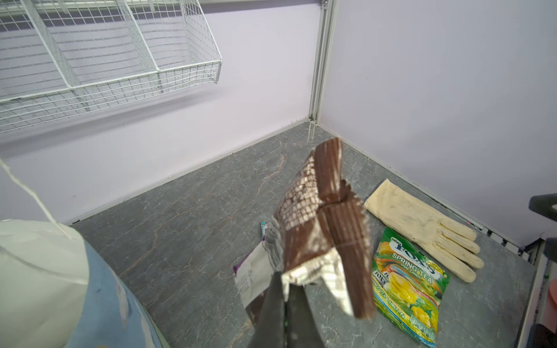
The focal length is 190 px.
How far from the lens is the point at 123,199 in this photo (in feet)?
1.686

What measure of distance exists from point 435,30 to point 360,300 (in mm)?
624

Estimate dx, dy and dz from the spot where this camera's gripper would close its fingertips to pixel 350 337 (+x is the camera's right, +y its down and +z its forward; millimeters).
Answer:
(114, 208, 232)

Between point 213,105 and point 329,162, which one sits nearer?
point 329,162

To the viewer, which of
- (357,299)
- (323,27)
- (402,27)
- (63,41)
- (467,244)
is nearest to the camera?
(357,299)

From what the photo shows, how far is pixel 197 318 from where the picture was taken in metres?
0.340

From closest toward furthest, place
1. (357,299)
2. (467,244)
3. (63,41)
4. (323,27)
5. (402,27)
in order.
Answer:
1. (357,299)
2. (63,41)
3. (467,244)
4. (402,27)
5. (323,27)

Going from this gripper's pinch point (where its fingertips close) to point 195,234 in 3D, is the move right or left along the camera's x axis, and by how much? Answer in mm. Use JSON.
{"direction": "left", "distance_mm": 199}

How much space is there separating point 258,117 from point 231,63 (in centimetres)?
19.5

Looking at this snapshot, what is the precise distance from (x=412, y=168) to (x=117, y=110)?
0.822 m

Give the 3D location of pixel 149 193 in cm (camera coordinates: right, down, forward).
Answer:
(-35.7, 5.6, 52.8)

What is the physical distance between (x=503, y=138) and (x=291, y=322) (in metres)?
0.635

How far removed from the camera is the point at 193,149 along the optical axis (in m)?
0.600

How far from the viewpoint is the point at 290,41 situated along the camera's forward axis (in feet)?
2.025

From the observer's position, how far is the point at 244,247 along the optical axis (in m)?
0.430

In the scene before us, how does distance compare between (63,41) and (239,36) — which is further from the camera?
(239,36)

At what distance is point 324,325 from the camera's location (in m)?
0.336

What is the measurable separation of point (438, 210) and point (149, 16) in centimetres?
78.0

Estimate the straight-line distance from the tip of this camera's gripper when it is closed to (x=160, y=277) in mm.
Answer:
402

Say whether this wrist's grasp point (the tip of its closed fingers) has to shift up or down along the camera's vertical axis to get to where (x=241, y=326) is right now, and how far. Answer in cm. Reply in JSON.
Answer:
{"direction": "down", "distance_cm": 19.6}

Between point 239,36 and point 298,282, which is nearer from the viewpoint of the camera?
point 298,282

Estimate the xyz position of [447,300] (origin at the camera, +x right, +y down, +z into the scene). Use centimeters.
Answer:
(31.0, 22.7, 36.8)

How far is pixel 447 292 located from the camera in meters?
0.376

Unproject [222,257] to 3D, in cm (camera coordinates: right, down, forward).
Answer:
(-12.5, 17.1, 41.3)

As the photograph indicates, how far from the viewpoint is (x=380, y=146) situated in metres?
0.689

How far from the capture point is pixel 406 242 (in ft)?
1.374

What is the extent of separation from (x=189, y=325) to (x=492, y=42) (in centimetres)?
76.9
